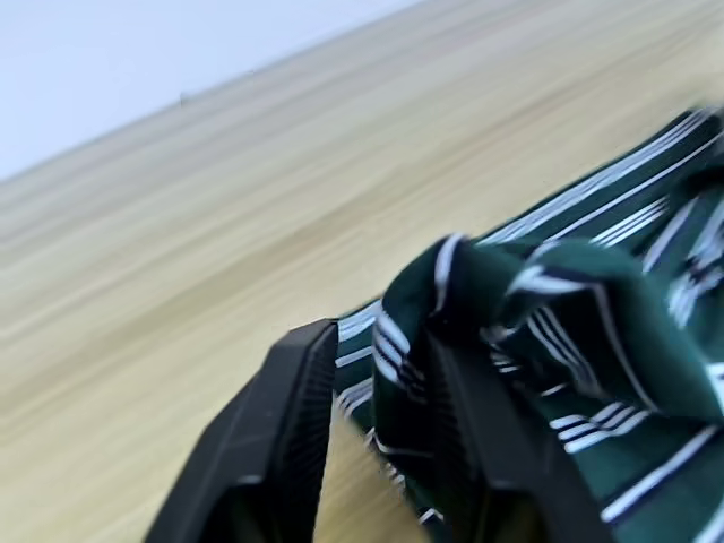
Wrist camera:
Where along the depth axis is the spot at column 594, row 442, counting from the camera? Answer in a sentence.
The spot at column 594, row 442 is at a depth of 13.1 cm.

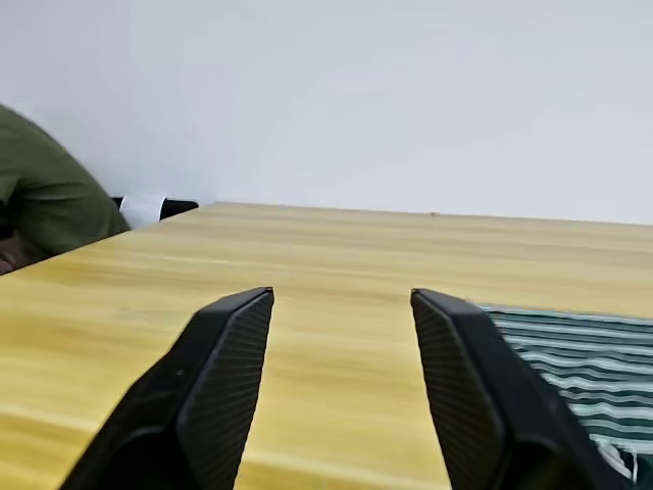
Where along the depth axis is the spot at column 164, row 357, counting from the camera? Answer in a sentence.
The spot at column 164, row 357 is at a depth of 6.1 cm.

